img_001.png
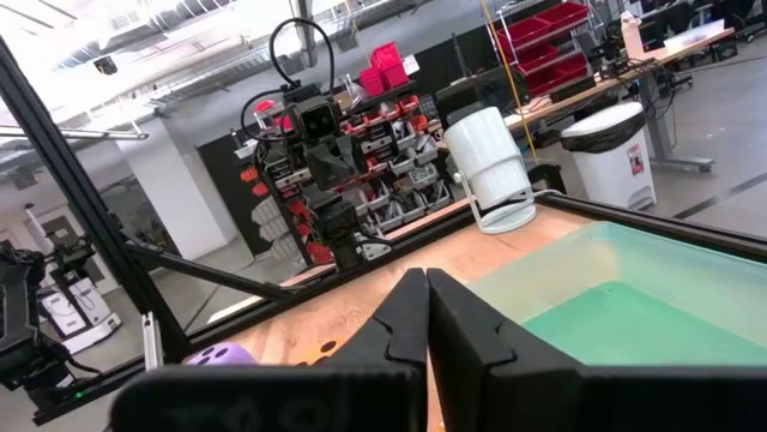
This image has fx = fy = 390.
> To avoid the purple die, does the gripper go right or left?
Right.
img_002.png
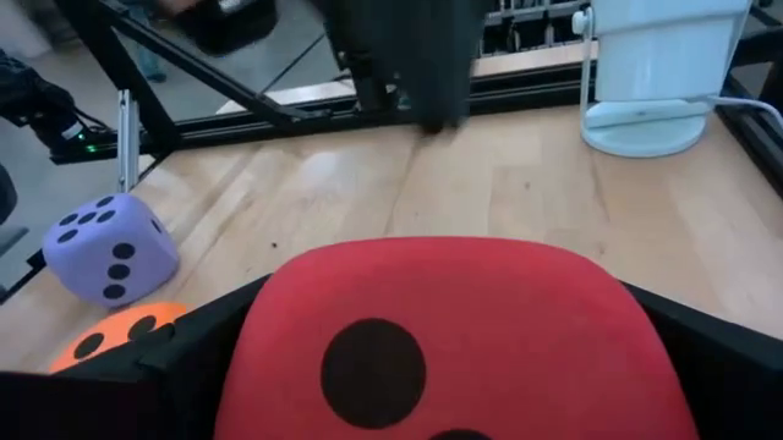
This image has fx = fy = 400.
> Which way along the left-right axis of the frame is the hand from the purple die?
Right.
